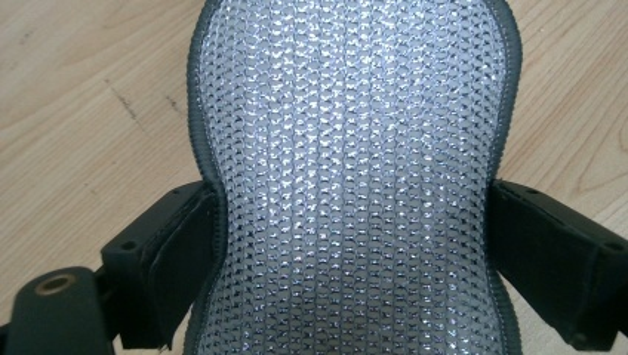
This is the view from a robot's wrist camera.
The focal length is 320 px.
camera depth of the spot at pixel x=510, y=64: 8.3 cm
the spot at pixel x=449, y=274 depth: 8.3 cm
extra depth of the spot at pixel x=91, y=224 over the spot at pixel x=301, y=195: 9.2 cm
depth of the spot at pixel x=381, y=17: 8.1 cm
Euclidean distance the spot at pixel x=301, y=195 to the spot at pixel x=209, y=290: 3.6 cm
the spot at pixel x=486, y=73 camera range: 8.2 cm
the spot at pixel x=209, y=290 range from camera: 8.6 cm
